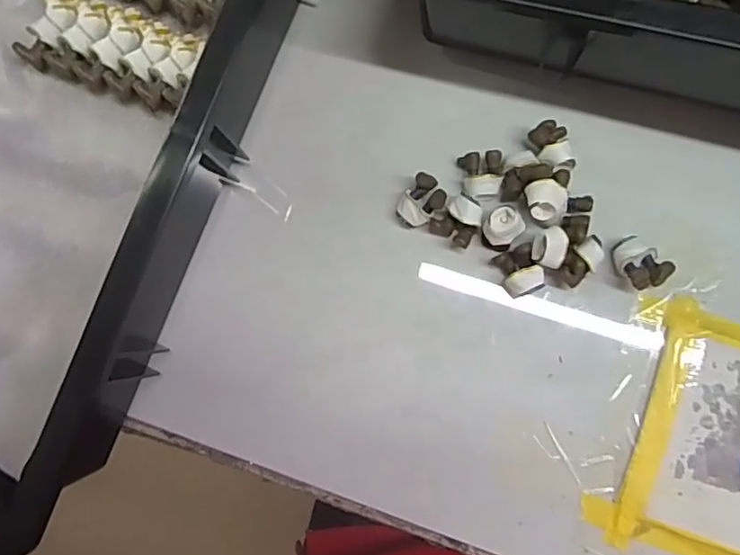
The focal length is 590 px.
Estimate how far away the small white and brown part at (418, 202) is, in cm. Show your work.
Edge pixels: (436, 179), (405, 225)
Physical span ≈ 3.4 cm
Span in the image = sqrt((436 - 405)^2 + (225 - 179)^2) = 55 px
Depth = focal length * physical span / span in the image = 590 * 3.4 / 55 = 36.5 cm
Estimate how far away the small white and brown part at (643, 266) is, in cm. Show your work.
Edge pixels: (614, 244), (663, 283)
Physical span ≈ 3.6 cm
Span in the image = sqrt((663 - 614)^2 + (283 - 244)^2) = 63 px
Depth = focal length * physical span / span in the image = 590 * 3.6 / 63 = 33.7 cm
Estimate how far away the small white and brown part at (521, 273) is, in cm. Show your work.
Edge pixels: (509, 249), (530, 293)
Physical span ≈ 2.9 cm
Span in the image = sqrt((530 - 509)^2 + (293 - 249)^2) = 49 px
Depth = focal length * physical span / span in the image = 590 * 2.9 / 49 = 34.9 cm
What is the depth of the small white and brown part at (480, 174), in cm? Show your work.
Edge pixels: (476, 151), (476, 199)
Physical span ≈ 2.9 cm
Span in the image = 199 - 151 = 48 px
Depth = focal length * physical span / span in the image = 590 * 2.9 / 48 = 35.6 cm
